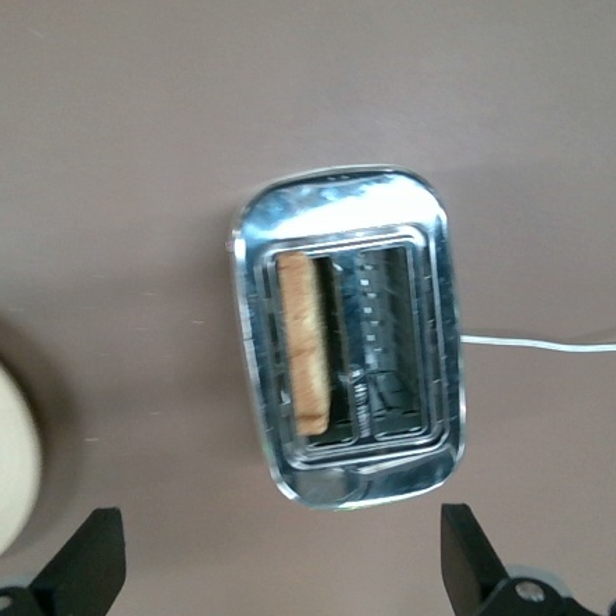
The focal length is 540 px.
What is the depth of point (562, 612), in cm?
9.9
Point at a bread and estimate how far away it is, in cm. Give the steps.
Location: (298, 278)
Edges: (296, 253), (316, 434)
Apparent span = √((316 − 296)² + (434 − 253)²) = 182 px
Physical span ≈ 12.1 cm
Depth = focal length × physical span ÷ apparent span = 540 × 12.1 ÷ 182 = 35.9 cm
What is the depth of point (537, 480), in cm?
61.4
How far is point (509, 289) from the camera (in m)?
0.568
